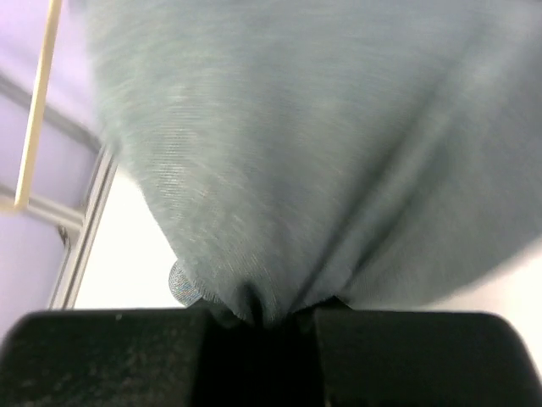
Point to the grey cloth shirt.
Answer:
[322, 144]

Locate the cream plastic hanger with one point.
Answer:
(38, 102)

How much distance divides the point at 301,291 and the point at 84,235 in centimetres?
83.2

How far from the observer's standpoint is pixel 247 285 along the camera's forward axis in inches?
3.82

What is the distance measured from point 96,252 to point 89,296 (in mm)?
103

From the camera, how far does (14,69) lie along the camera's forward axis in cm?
74.8

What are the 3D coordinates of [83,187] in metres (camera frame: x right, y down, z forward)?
(-0.517, -0.052, 0.891)

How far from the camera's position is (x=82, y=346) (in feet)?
0.104

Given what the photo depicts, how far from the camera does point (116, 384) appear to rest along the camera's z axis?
0.030 meters

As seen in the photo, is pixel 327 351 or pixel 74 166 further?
pixel 74 166

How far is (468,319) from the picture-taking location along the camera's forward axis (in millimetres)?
33

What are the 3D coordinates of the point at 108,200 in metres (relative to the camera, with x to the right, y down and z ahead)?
(-0.413, -0.016, 0.823)

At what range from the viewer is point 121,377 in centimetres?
3.0

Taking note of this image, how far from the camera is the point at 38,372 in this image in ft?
0.100

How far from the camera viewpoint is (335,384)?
0.037m

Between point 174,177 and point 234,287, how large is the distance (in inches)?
2.24

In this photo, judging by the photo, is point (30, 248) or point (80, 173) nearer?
point (30, 248)

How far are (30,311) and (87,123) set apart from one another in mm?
505

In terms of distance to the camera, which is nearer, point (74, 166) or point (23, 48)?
point (23, 48)
